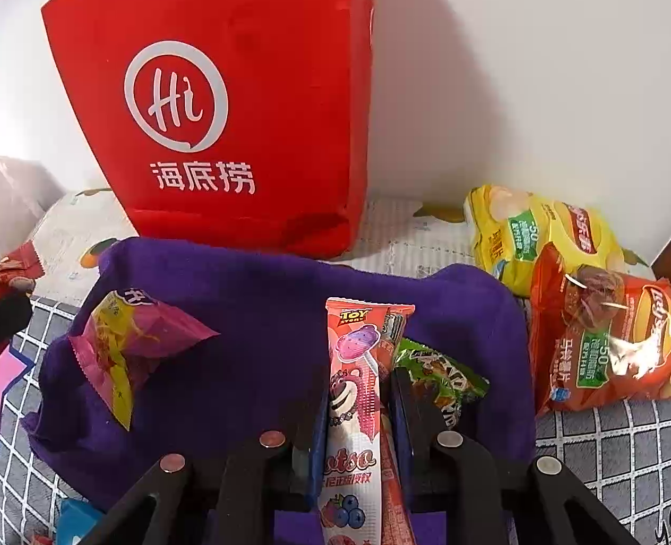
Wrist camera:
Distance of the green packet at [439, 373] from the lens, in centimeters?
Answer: 16.5 cm, roughly.
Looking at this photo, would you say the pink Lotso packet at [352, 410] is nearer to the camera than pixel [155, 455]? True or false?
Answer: true
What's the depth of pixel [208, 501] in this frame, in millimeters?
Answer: 60 mm or so.
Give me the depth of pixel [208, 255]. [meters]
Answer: The depth is 0.244 m.
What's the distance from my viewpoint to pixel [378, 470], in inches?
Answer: 2.9 in, roughly.
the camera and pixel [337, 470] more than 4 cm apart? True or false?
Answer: true
